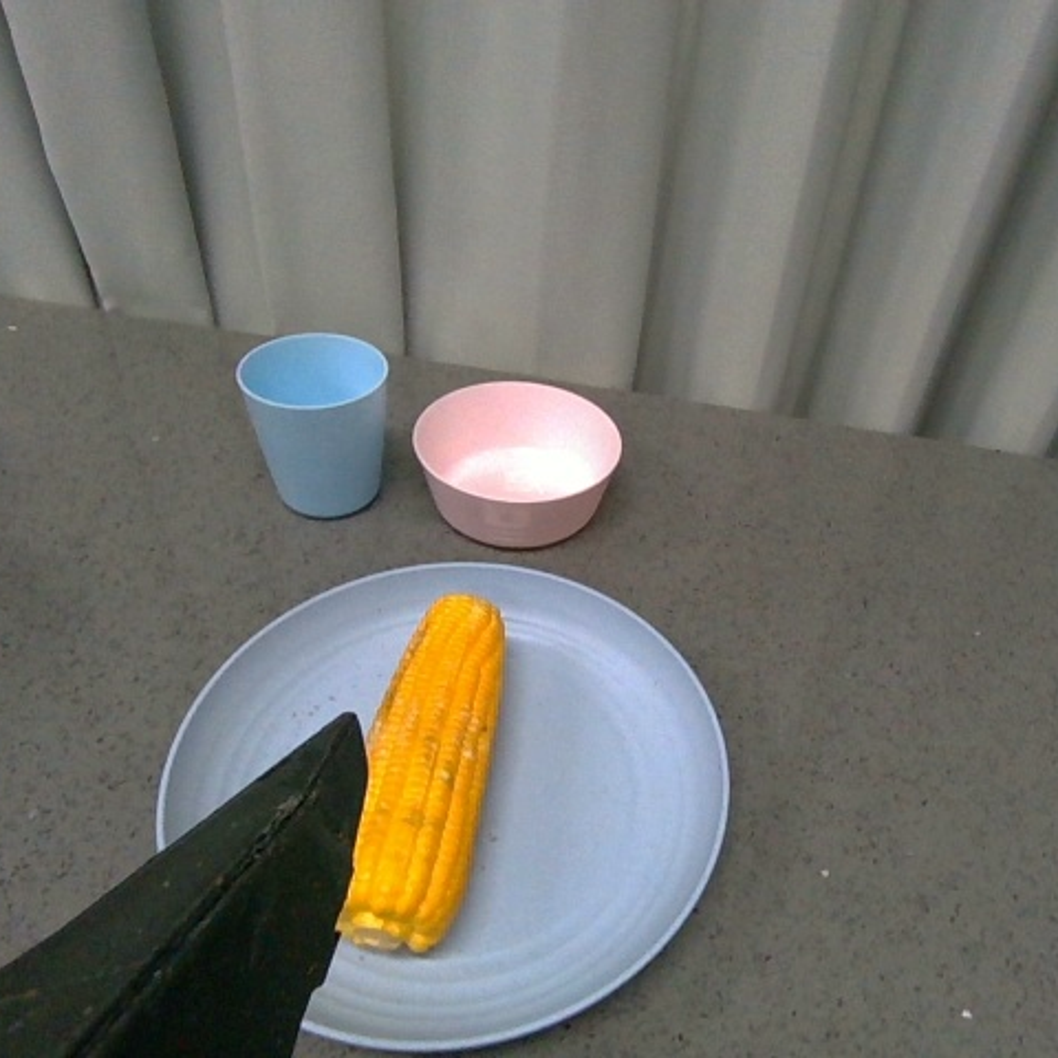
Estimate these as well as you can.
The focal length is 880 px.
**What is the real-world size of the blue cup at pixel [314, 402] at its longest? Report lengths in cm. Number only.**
10.3

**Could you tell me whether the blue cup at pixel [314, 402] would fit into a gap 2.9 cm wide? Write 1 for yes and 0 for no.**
0

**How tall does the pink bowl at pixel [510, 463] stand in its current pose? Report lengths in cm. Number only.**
4.4

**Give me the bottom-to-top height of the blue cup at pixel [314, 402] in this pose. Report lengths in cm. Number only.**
8.4

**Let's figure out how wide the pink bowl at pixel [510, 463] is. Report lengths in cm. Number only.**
11.2

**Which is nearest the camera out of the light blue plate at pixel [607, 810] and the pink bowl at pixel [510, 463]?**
light blue plate

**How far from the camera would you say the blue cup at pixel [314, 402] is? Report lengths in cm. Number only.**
50.2

